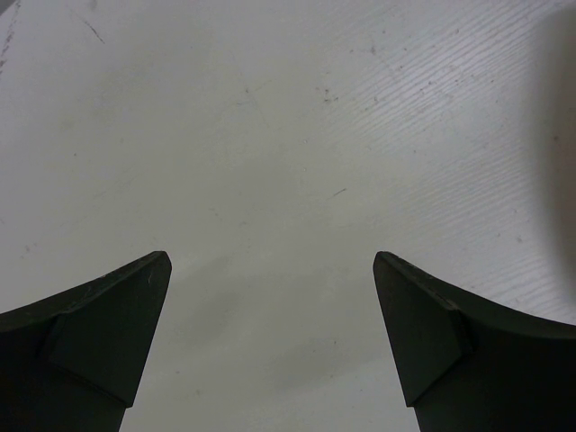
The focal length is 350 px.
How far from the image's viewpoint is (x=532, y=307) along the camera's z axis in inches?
9.32

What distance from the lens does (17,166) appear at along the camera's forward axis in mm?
305

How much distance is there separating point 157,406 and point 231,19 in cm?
32.5

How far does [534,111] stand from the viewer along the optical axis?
8.69 inches

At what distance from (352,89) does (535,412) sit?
0.721ft

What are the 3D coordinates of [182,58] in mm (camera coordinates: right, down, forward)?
(-74, -122, 262)

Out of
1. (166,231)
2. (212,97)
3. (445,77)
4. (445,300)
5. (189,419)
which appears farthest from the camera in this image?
(189,419)

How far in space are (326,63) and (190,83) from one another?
102 mm

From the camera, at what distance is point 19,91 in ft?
0.966

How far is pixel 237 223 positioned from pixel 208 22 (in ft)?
0.489

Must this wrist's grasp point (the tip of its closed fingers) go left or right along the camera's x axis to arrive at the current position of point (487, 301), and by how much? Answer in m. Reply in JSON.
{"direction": "right", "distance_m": 0.058}

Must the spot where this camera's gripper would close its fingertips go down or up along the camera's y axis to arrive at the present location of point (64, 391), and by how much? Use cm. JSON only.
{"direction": "down", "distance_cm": 2.3}

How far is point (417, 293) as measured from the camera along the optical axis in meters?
0.102

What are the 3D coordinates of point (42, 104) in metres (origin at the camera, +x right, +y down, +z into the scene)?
(-0.200, -0.098, 0.292)

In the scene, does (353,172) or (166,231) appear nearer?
(353,172)

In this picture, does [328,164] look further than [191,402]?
No

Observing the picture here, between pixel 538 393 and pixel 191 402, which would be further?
pixel 191 402

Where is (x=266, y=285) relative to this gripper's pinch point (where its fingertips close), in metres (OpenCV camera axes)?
(-0.006, 0.034, 0.123)

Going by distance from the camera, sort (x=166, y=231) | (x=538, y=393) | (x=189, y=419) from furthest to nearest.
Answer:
(x=189, y=419)
(x=166, y=231)
(x=538, y=393)

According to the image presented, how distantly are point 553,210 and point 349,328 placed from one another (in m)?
0.158

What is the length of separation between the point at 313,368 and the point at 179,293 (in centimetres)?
12.4

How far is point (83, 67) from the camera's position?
0.279 metres

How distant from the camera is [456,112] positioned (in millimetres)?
230

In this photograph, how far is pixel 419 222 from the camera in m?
0.244

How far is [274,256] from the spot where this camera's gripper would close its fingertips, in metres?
0.119

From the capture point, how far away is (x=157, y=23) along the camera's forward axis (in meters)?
0.262

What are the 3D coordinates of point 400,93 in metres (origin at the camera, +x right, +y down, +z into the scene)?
(0.081, -0.086, 0.235)
